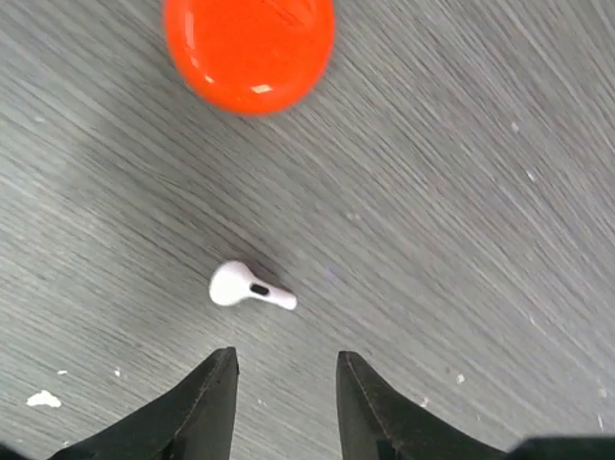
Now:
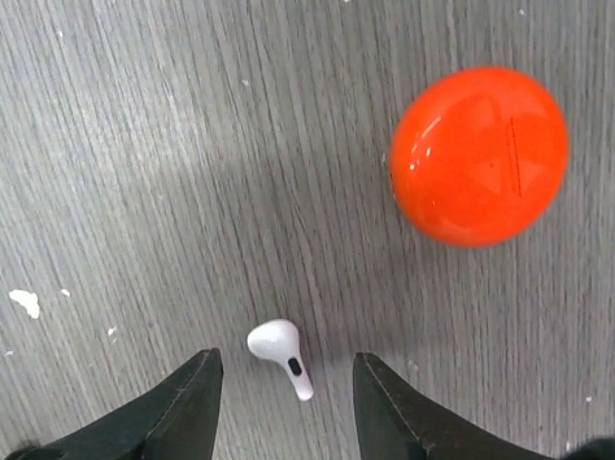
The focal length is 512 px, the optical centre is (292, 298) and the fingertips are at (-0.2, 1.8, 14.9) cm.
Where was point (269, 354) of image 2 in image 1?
[236, 296]
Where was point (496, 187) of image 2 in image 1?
[278, 31]
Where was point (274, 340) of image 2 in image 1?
[231, 283]
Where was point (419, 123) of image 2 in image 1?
[182, 37]
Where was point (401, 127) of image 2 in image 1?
[174, 52]
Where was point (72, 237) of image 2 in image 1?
[30, 331]
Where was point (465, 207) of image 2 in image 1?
[271, 67]
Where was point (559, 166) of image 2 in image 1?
out of view
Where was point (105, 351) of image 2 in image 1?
[127, 389]
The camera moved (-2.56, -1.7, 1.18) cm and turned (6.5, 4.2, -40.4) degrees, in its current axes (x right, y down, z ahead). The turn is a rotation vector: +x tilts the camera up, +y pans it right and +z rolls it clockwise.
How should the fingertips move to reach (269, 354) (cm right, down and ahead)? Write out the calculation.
Same point in image 1: (236, 296)
Lens distortion: small
With the camera's turn undone = (236, 296) rotated by (-6.5, -4.2, 40.4) degrees = (196, 301)
Parallax in x = 196 - 269 = -73 px
Pixels from centre = 196 - 292 = -96 px
Depth = (focal length × move right - pixels from centre × move ahead) / parallax = (512 × (-2.56) - (-96) × 1.18) / (-73) = (-1310.72 - (-113.28)) / (-73) = -1197.44 / (-73) = 16.4 cm
Right of the camera = (x - centre x) × depth / focal length = (269 - 292) × 16.4 / 512 = -0.7 cm
Down from the camera = (y - centre y) × depth / focal length = (354 - 298) × 16.4 / 512 = 1.8 cm
Offset = (right, down, depth) - fingertips = (-0.7, 1.8, 16.4) - (-0.2, 1.8, 14.9) = (-0.5, 0.0, 1.5) cm
Between the fingers? maybe
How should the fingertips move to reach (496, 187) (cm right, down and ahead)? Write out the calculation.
Same point in image 1: (278, 31)
Lens distortion: small
With the camera's turn undone = (278, 31) rotated by (-6.5, -4.2, 40.4) degrees = (393, 137)
Parallax in x = 393 - 496 = -103 px
Pixels from centre = 393 - 292 = 101 px
Depth = (focal length × move right - pixels from centre × move ahead) / parallax = (512 × (-2.56) - 101 × 1.18) / (-103) = (-1310.72 - 119.18) / (-103) = -1429.9 / (-103) = 13.9 cm
Right of the camera = (x - centre x) × depth / focal length = (496 - 292) × 13.9 / 512 = 5.5 cm
Down from the camera = (y - centre y) × depth / focal length = (187 - 298) × 13.9 / 512 = -3.0 cm
Offset = (right, down, depth) - fingertips = (5.5, -3.0, 13.9) - (-0.2, 1.8, 14.9) = (5.7, -4.8, -1.0) cm
Between the fingers? no
